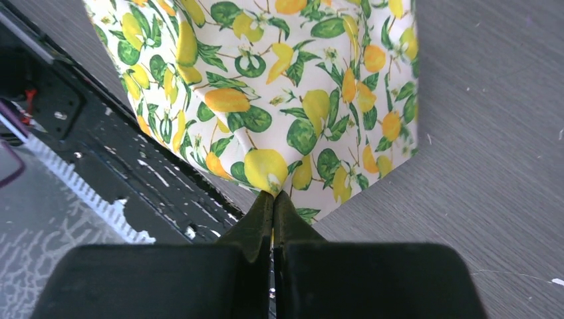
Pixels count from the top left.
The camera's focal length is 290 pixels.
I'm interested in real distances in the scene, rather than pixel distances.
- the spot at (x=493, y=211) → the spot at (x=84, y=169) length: 453 millimeters
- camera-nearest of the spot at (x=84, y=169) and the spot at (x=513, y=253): The spot at (x=513, y=253)
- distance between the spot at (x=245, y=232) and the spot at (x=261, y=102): 85 millimeters
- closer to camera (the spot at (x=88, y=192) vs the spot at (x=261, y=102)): The spot at (x=261, y=102)
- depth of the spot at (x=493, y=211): 249 millimeters
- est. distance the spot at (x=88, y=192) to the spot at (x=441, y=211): 408 millimeters
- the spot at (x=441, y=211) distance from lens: 260 millimeters
